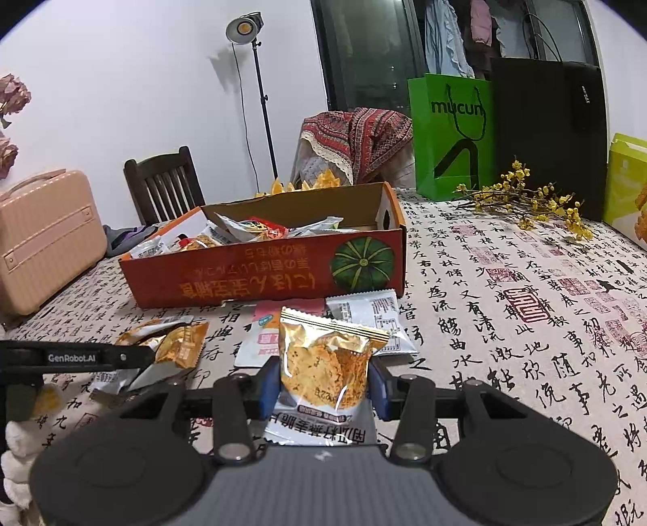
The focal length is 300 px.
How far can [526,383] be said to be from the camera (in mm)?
171

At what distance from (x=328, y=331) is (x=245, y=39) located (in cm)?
186.1

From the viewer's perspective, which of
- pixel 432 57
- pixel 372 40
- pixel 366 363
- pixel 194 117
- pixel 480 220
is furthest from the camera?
pixel 432 57

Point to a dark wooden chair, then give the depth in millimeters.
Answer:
(162, 186), 1009 millimeters

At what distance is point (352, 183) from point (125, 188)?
0.85m

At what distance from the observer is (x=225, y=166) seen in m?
1.60

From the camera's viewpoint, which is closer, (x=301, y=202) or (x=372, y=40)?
(x=301, y=202)

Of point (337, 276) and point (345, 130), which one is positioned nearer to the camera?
point (337, 276)

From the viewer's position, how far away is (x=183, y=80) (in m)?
1.10

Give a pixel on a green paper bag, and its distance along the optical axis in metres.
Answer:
(453,138), 0.513 metres

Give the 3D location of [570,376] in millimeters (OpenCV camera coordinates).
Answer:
(184, 63, 163)

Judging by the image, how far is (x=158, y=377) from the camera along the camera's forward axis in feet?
0.66

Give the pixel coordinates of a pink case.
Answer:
(45, 239)

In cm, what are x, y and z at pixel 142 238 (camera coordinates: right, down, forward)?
(-44.7, -13.1, 63.3)

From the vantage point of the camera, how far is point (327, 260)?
27.5 centimetres

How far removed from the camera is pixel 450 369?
0.20m

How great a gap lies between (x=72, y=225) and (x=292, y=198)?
1.658 feet

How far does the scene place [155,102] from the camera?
92.8 cm

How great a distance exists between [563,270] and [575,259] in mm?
56

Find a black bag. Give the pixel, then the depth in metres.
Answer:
(550,134), 0.408 metres

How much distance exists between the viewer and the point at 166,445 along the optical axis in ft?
0.17

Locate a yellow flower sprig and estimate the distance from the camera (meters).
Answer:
(530, 198), 0.427 meters
